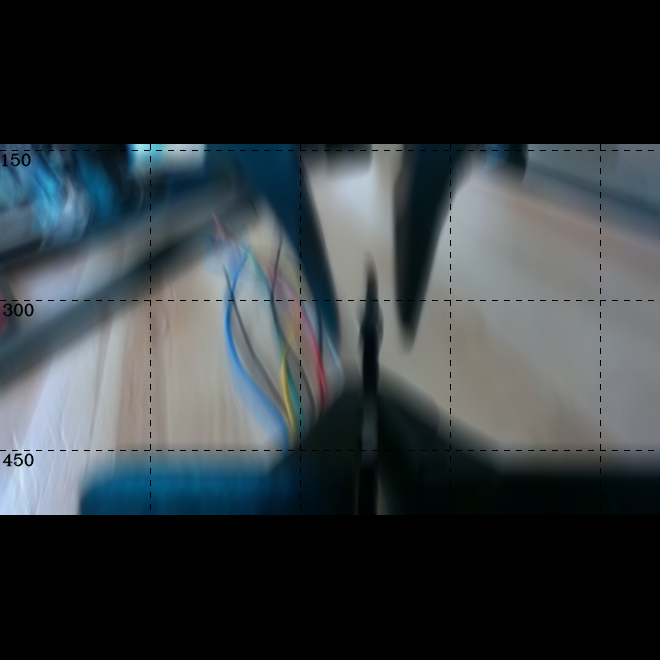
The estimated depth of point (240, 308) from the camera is 242 mm.
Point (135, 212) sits 391 mm from the camera.
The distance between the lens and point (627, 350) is 158 mm.
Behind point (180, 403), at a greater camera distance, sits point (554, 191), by 73 mm.
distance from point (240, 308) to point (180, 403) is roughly 80 mm
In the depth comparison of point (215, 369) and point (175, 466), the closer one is point (175, 466).
